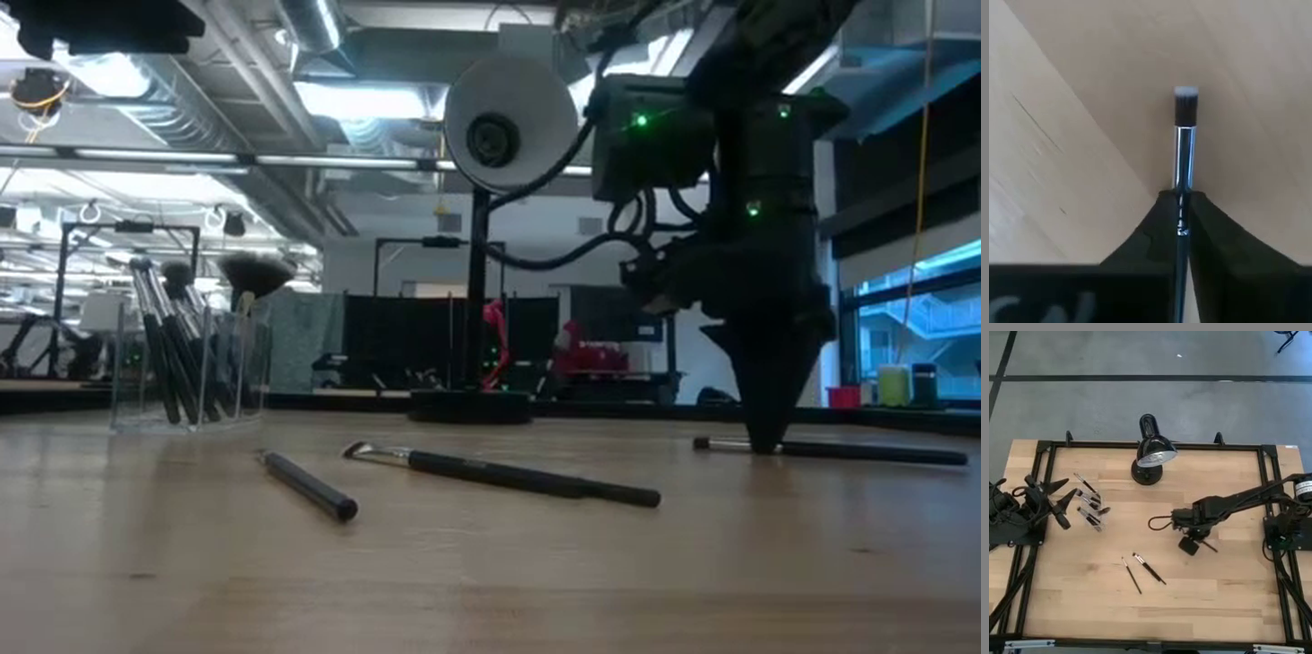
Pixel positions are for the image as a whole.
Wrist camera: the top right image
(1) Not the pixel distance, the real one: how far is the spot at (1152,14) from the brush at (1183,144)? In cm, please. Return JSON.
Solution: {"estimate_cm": 3.9}
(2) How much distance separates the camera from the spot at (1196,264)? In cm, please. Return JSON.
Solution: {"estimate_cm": 8.7}
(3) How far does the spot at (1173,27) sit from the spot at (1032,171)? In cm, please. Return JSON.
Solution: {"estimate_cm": 6.5}
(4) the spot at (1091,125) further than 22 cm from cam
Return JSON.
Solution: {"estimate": false}
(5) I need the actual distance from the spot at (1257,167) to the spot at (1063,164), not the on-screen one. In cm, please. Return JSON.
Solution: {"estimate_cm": 6.5}
